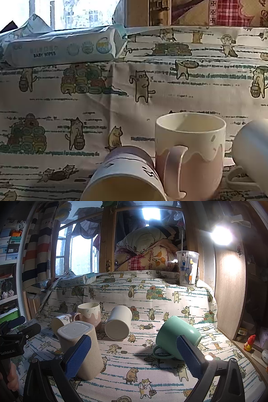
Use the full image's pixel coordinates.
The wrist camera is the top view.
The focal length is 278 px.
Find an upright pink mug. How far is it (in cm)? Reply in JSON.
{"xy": [190, 164], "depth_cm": 29.0}
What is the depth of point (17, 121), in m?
0.42
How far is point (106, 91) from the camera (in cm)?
43.4
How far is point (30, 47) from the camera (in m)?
0.40
